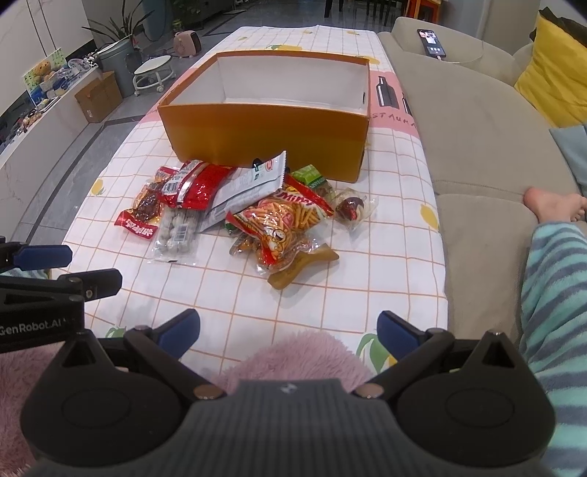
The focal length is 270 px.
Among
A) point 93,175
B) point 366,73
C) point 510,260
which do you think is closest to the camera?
point 510,260

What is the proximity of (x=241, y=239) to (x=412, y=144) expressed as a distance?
1.113 feet

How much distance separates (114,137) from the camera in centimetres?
117.5

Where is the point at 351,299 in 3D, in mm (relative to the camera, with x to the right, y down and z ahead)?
(68, 58, 295)

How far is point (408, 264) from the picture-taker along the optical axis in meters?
0.313

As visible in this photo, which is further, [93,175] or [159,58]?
[159,58]

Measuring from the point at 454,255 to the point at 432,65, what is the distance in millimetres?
715

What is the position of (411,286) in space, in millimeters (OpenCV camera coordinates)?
(142, 46, 298)

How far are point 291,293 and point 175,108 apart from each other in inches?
11.43

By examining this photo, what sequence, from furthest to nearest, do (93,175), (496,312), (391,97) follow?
(93,175), (391,97), (496,312)

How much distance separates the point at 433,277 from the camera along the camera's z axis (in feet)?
0.991

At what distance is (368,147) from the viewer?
0.421m

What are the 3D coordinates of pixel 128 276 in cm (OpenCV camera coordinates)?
(-21.4, 3.8, 31.9)

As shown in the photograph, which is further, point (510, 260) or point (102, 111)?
point (102, 111)

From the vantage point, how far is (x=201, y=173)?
0.355 m

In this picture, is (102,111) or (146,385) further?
(102,111)

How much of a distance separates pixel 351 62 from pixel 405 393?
19.78 inches

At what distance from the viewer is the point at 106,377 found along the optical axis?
52 mm

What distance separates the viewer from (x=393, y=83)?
552 mm

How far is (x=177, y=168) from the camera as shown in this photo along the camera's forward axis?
0.416 m

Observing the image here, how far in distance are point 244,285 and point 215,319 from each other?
5.1 centimetres

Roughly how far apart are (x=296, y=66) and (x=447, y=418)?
534 millimetres

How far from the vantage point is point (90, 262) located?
33.0 centimetres
